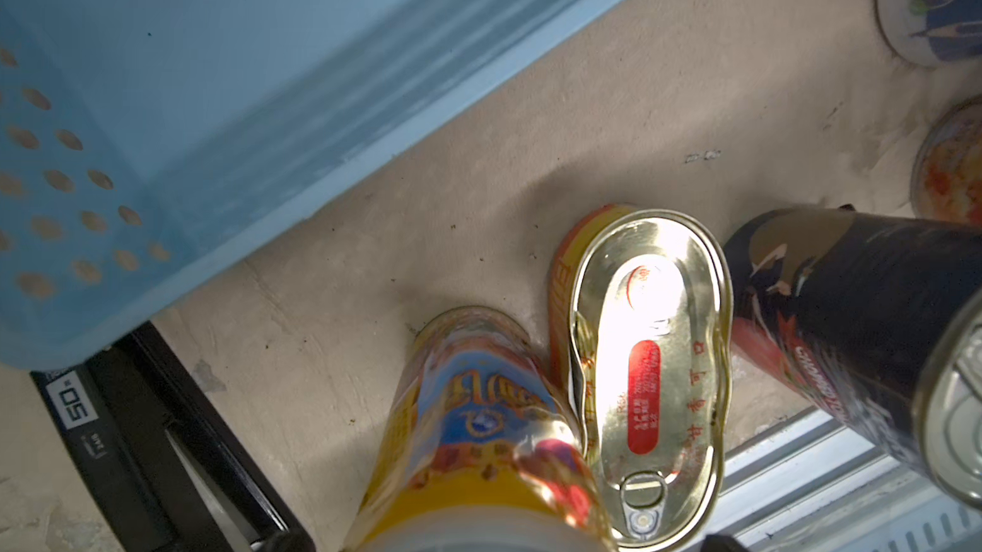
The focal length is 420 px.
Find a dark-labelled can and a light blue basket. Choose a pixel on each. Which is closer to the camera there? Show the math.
Dark-labelled can: at (952, 335), depth ≈ 10.5 cm
Light blue basket: at (170, 96), depth ≈ 16.5 cm
Depths: 10.5 < 16.5
Closer to the camera: dark-labelled can
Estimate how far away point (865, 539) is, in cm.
25.6
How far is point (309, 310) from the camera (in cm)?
19.3
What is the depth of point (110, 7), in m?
0.156
